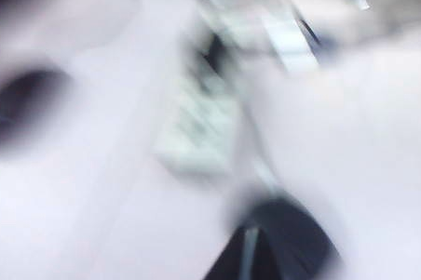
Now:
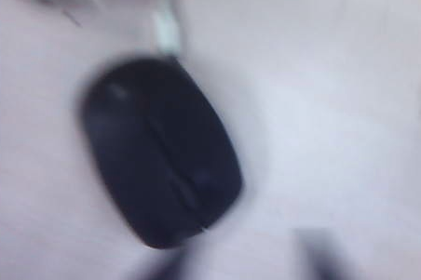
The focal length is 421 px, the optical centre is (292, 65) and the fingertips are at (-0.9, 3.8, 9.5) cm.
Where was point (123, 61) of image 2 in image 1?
[253, 207]
